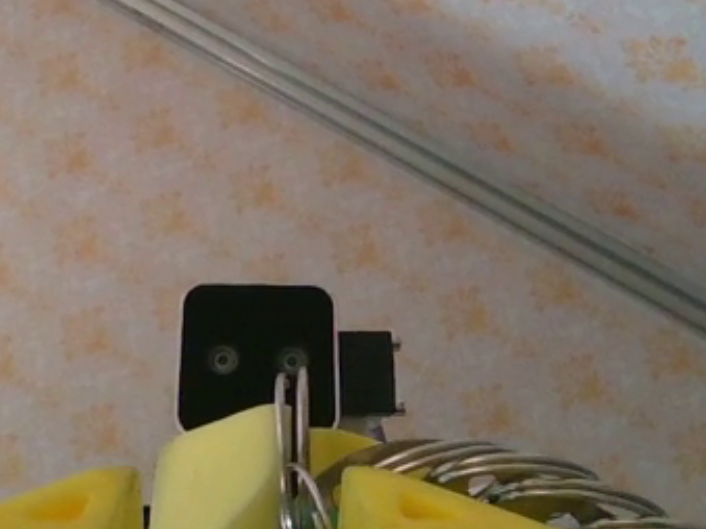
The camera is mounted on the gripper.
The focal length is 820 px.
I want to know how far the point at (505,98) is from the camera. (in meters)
Roughly 0.703 m.
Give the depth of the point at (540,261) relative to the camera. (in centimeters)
Around 84.8 cm.
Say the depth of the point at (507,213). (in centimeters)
About 83.6 cm from the camera.
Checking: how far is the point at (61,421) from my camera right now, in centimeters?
Estimated at 75.9 cm.
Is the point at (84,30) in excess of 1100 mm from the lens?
no
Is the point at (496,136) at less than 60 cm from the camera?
no
